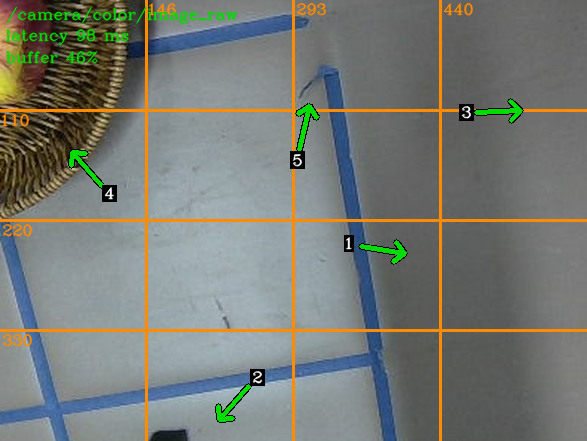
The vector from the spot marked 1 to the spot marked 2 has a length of 7.0 in.
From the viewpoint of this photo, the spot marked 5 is 17.5 in away.
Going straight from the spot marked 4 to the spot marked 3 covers 11.2 in.
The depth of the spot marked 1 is 18.1 in.
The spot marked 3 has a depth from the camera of 17.3 in.
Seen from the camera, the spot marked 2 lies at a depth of 19.3 in.
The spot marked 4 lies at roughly 17.0 in from the camera.
